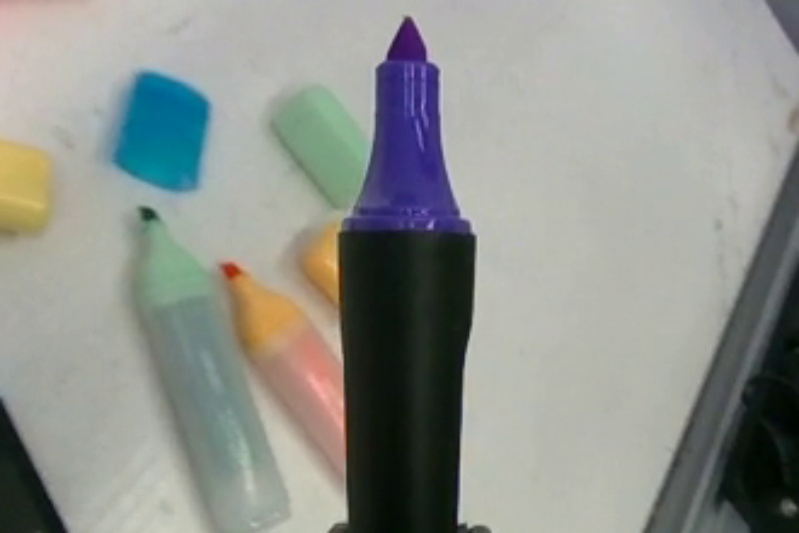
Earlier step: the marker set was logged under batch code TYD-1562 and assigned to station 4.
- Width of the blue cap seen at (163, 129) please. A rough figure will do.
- 3 cm
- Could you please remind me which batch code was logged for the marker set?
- TYD-1562
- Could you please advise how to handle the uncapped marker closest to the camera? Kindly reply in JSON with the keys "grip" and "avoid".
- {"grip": "hold it gently but firmly by the barrel", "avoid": "touching the exposed tip or pressing it against any surface"}
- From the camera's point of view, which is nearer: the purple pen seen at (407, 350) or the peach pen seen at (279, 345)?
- the purple pen
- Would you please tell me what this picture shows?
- Uncapped markers and several loose caps are seen over a pale, slightly scuffed surface, with one marker standing upright close to the camera.
